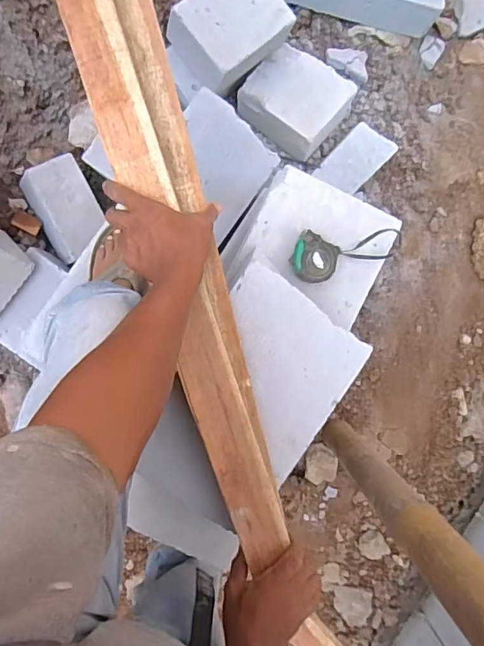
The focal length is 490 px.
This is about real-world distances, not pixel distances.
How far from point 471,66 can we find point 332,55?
366 millimetres

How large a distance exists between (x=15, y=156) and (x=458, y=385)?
3.843 feet

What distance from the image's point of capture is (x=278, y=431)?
0.65m

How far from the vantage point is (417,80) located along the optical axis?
121.0 cm

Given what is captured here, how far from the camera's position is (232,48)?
35.27 inches

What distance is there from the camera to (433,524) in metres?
0.65

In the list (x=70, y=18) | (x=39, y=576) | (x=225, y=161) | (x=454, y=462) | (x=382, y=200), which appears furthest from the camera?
(x=454, y=462)

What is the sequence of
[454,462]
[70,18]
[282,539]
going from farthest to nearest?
[454,462] → [282,539] → [70,18]

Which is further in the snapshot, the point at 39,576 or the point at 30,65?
the point at 30,65

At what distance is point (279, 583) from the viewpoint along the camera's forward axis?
0.57m

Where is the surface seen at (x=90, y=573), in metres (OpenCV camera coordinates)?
(-0.078, 0.127, 0.255)

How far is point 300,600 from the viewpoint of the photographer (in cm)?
58.2

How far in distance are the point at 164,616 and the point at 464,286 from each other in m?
1.01

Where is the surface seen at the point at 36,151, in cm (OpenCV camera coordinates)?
(-43.4, -36.2, 100.8)

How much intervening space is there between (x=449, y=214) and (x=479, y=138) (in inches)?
7.72

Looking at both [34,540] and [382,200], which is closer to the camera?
[34,540]

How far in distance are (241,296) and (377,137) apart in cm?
65.1

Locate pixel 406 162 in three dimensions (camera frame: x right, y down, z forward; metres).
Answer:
(0.394, -0.387, 1.186)

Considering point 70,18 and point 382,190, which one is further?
point 382,190

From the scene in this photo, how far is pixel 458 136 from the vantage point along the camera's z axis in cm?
119.9

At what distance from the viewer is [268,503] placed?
1.938 feet

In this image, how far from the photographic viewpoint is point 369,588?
1.31 m

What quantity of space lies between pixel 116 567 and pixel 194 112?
0.73m
